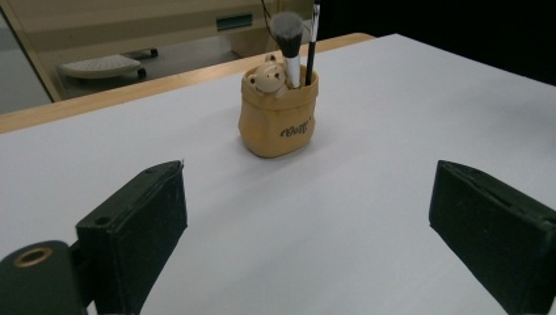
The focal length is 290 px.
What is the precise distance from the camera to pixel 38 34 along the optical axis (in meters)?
1.09

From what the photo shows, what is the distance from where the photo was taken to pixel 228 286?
20.1 cm

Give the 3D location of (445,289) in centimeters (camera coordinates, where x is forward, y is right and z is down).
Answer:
(20.3, 12.0, 9.5)

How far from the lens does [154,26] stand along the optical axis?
131.6 cm

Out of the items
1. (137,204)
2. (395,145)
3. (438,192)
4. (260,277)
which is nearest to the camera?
(137,204)

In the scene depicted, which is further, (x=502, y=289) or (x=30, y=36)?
(x=30, y=36)

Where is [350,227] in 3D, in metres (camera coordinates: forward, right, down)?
(0.242, 0.062, 0.060)

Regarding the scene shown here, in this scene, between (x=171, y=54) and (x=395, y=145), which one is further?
(x=171, y=54)

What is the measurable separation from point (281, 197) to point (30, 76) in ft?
4.38

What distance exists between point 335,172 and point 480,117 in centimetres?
24.6

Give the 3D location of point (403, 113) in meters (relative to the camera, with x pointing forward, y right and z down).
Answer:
(0.388, 0.171, -0.060)

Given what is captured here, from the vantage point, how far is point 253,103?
0.895 ft

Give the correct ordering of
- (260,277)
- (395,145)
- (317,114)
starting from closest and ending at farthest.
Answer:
(260,277) → (395,145) → (317,114)

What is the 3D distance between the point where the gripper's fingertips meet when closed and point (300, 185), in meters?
0.17

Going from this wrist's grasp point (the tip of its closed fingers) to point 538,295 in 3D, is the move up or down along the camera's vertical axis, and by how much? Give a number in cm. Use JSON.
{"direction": "down", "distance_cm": 2.3}

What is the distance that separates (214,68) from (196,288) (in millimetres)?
423

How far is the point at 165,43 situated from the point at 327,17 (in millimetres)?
848

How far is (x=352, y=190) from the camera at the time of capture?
0.903 feet

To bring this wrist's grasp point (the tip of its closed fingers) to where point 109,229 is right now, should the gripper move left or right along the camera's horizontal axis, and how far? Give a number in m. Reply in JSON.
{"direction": "left", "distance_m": 0.045}

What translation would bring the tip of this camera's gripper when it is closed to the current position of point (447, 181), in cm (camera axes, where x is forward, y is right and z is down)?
(-2.6, 4.3, 0.0)

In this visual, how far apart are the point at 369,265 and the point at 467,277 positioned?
73 mm

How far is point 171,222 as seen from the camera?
8.6 cm

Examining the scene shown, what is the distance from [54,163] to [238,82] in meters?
0.26

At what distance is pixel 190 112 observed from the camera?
375 mm

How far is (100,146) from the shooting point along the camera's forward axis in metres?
0.32

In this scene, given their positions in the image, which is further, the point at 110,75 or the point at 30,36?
the point at 110,75

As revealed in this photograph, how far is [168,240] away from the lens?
8.5cm
